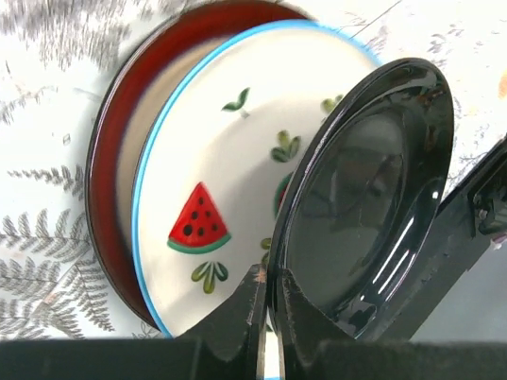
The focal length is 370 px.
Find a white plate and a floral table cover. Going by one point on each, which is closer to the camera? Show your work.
White plate: pixel (239, 122), depth ≈ 19.0 cm
Floral table cover: pixel (52, 54), depth ≈ 15.9 cm
Comparison: 15.9 < 19.0
Closer to the camera: floral table cover
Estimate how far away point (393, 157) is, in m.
0.20
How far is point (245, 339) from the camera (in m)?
0.09
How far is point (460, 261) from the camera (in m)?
0.47
